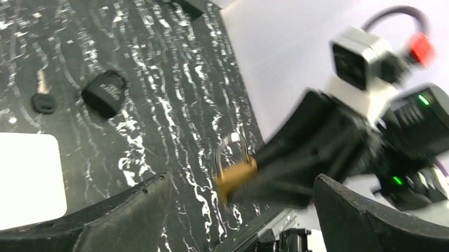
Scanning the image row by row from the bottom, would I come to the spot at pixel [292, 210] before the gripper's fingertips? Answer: yes
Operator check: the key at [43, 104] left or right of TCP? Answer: left
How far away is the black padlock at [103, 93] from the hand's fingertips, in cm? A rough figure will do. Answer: 34
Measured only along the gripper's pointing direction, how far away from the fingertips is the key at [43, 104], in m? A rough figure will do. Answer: 0.18
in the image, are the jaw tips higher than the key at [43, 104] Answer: no
